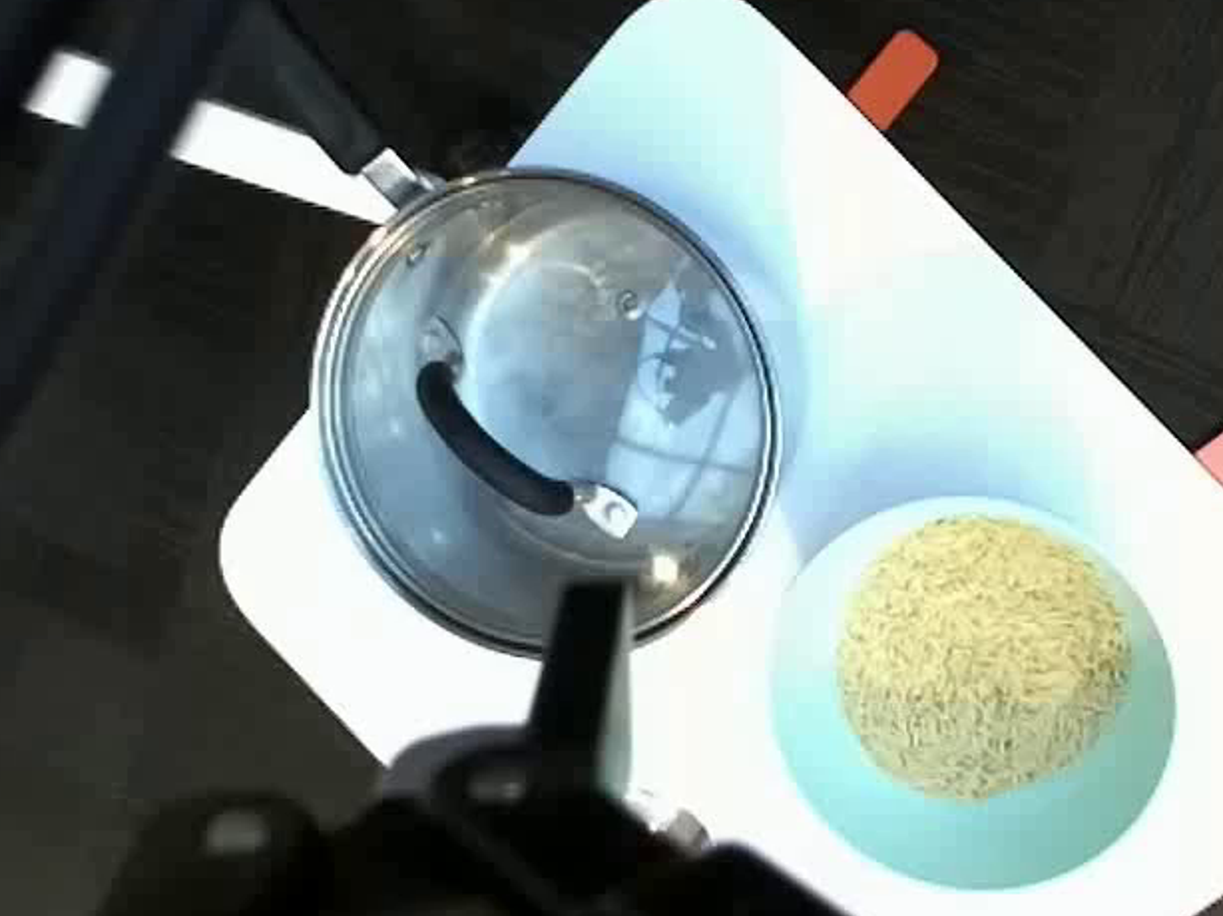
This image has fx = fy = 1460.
The bowl: how wide? Report lengths in meters. Just the number.
0.15
Any idea how far the steel pot seen at x=542, y=361 is from the bowl seen at x=1012, y=839? Report lengths in meters. Just the number.
0.25
